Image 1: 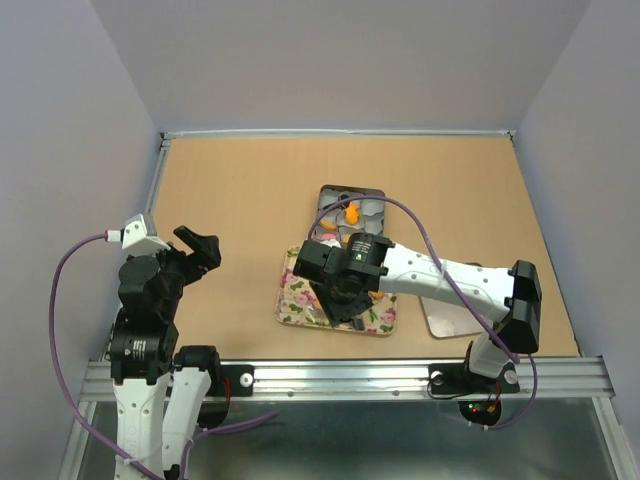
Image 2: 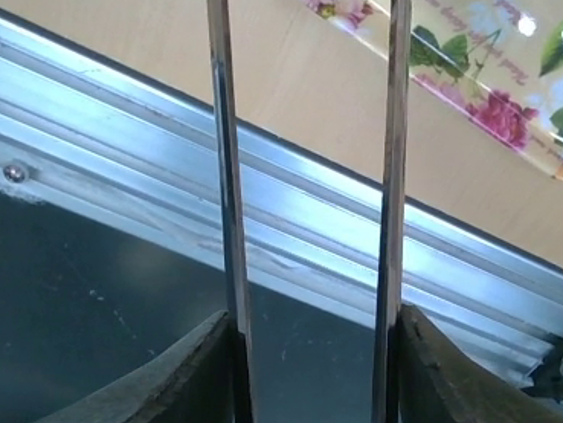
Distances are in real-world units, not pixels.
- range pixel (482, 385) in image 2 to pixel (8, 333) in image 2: 37 centimeters
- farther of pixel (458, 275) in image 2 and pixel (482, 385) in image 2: Pixel (458, 275) in image 2
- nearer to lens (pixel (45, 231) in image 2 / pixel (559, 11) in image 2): Pixel (559, 11) in image 2
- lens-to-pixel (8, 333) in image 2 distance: 39 centimeters
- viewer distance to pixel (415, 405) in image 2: 11 centimeters
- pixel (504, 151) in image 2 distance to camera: 28 centimeters
